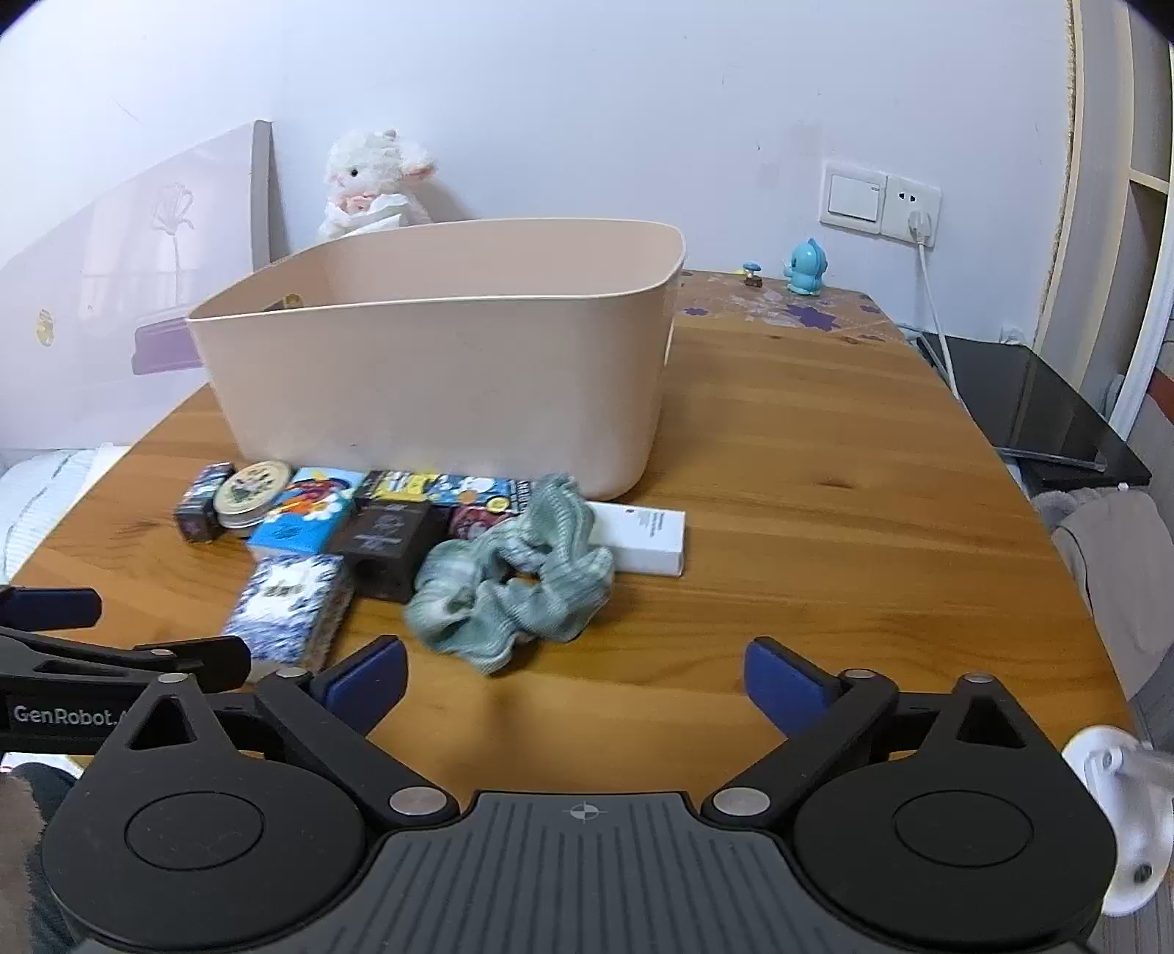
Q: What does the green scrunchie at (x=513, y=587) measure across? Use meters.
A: Around 0.055 meters across.
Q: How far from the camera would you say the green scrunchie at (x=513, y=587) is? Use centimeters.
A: Roughly 21.7 centimeters.
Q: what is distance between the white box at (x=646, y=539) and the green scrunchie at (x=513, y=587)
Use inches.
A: Around 2.6 inches, point to point.
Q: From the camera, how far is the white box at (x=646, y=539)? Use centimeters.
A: I'd estimate 24.7 centimeters.
